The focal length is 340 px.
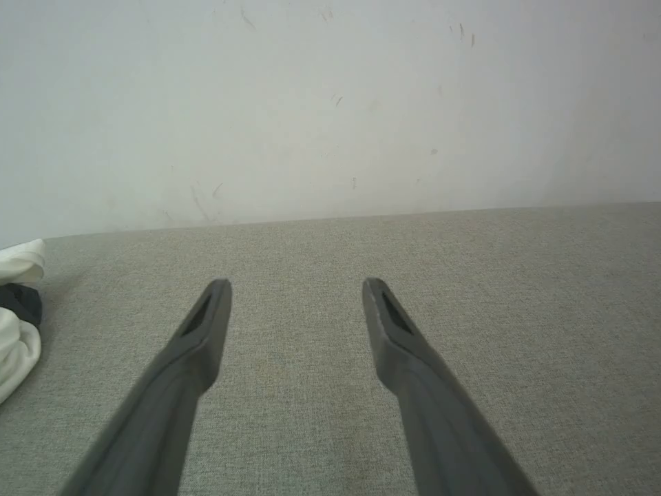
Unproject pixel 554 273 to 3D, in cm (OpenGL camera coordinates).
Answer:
(21.6, -2.4, -34.0)

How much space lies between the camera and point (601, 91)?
520mm

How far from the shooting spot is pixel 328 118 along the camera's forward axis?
19.84 inches

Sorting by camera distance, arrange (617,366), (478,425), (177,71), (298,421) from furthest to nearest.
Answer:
(177,71)
(617,366)
(298,421)
(478,425)

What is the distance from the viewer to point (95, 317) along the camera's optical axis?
29.2cm

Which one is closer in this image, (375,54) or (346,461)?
(346,461)

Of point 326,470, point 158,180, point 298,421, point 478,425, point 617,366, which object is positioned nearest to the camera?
point 478,425

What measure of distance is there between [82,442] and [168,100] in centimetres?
43.1

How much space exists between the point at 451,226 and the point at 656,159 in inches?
18.68

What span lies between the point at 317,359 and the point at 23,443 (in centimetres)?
19.8

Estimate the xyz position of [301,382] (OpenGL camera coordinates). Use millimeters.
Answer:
(-20, -93, -237)

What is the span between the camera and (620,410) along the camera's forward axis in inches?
8.91

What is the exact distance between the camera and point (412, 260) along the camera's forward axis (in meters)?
0.356

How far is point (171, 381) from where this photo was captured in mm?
67

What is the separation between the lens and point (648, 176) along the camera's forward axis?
61.9 centimetres

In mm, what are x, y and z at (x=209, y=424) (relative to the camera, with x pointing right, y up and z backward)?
(-76, -112, -213)

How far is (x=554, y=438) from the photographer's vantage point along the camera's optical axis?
0.694ft

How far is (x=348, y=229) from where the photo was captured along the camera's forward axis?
42.1cm

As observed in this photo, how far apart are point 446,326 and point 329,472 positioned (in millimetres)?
141

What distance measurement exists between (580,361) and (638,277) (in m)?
0.154

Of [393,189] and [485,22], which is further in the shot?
[393,189]

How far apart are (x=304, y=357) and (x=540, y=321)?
19.3 cm

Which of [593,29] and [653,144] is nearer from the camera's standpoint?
[593,29]
